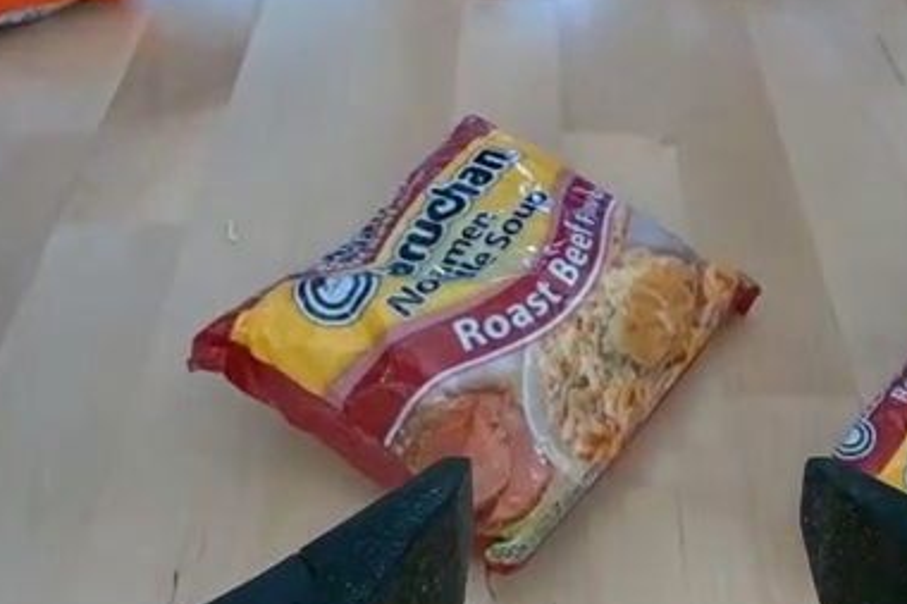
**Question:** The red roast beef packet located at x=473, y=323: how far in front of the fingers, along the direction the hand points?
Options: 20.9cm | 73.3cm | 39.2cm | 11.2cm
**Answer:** 11.2cm

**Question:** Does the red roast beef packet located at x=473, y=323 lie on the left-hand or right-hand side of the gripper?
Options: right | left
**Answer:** left

